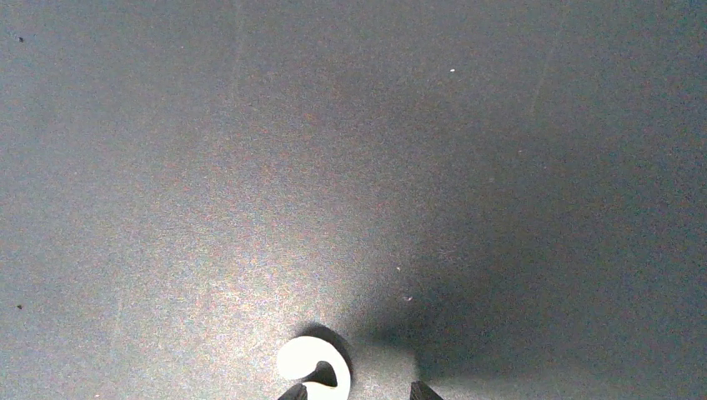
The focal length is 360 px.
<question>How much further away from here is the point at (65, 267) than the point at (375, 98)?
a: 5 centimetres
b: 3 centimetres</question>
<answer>b</answer>
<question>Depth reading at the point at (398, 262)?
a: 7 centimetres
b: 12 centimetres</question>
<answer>b</answer>
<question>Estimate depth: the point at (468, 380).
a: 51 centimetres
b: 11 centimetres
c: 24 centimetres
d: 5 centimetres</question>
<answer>b</answer>
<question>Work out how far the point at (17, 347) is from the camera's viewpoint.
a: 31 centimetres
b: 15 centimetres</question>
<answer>b</answer>
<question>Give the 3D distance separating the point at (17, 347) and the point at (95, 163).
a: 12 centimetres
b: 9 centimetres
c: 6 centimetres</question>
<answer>b</answer>
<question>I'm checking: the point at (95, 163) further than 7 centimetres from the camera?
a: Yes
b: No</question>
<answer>a</answer>
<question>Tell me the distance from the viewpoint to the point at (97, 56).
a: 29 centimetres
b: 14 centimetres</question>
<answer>b</answer>
